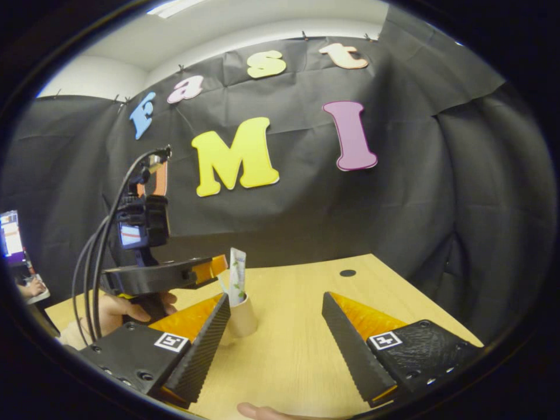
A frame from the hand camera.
how far past the cup at pixel (242, 318) is point (388, 115), depth-wise
Answer in centimetres.

25.7 cm behind.

Compute the depth of point (421, 131) in camera coordinates. Answer in centimetres.

I'd say 51.7 cm.

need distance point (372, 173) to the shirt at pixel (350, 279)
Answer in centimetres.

I can't see the shirt here.

